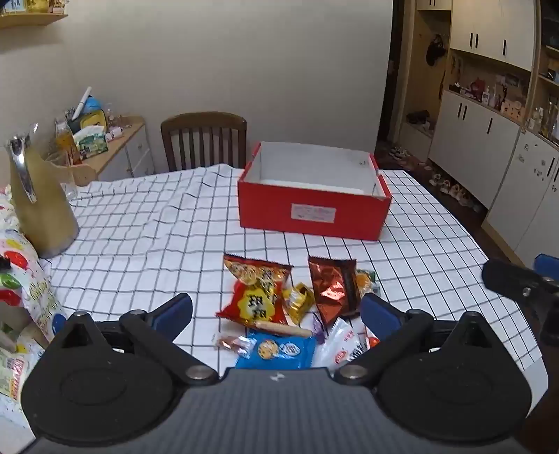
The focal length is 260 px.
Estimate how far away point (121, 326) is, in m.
0.081
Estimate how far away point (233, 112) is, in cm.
120.3
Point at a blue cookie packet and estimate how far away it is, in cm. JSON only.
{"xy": [272, 352], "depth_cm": 30.1}
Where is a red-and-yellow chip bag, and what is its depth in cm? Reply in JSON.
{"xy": [257, 300], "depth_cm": 33.9}
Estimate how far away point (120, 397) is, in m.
0.043
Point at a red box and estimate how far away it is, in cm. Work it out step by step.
Location: (315, 202)
Edges: (238, 182), (391, 198)
Span in pixels = sqrt((391 - 238)**2 + (198 - 182)**2) = 154 px
Physical span ~ 27.5 cm
Distance = focal length * physical span / span in pixels = 260 * 27.5 / 154 = 46.4 cm
